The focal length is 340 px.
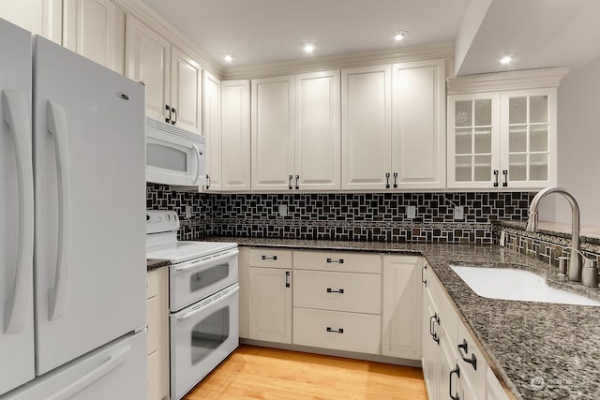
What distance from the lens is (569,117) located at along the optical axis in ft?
8.70

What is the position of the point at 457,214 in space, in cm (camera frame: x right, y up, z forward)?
(134, -12, 289)

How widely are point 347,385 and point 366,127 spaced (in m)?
1.90

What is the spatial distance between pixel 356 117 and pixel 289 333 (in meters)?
1.83

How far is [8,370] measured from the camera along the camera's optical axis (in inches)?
34.0

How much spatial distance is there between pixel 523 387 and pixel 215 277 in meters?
2.05

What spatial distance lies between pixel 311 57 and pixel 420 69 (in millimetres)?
892

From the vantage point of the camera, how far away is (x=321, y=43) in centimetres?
262

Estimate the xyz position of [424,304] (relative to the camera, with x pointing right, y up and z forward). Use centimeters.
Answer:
(82, -69, 224)

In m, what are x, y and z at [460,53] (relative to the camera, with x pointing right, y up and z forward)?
(1.11, 1.01, 2.34)

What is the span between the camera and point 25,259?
0.87 meters

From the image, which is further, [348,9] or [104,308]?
[348,9]

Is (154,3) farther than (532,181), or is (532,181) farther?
(532,181)

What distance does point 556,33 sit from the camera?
189 cm

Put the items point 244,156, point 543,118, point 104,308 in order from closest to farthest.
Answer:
point 104,308 → point 543,118 → point 244,156

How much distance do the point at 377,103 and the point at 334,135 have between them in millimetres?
427

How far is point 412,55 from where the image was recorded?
8.77 feet

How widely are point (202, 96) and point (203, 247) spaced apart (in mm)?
1283

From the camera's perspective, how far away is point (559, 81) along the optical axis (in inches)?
96.3

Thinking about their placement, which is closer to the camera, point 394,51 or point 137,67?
point 137,67

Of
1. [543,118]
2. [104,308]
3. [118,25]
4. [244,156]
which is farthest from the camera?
[244,156]

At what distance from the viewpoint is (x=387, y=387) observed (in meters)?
2.21

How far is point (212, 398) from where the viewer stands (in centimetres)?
210
